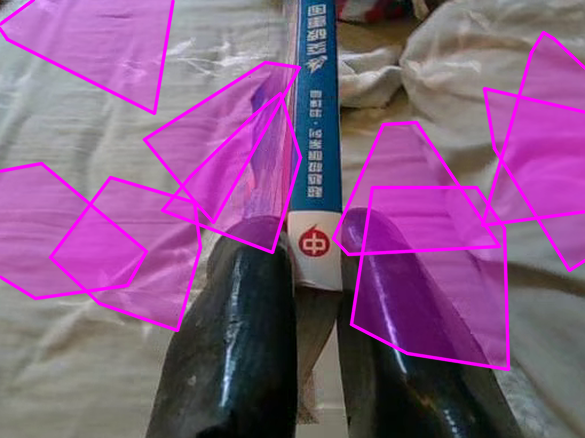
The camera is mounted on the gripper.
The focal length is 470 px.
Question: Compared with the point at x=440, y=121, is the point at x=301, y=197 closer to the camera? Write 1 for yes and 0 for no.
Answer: 1

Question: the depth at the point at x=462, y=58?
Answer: 47.1 centimetres

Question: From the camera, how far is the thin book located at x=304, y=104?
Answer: 10.9 centimetres

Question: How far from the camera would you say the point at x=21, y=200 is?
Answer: 49.6 centimetres

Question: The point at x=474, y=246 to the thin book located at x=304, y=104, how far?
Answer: 32.4 centimetres

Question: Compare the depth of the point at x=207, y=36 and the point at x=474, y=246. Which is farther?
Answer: the point at x=207, y=36

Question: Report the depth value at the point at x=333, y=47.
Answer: 12.2 centimetres

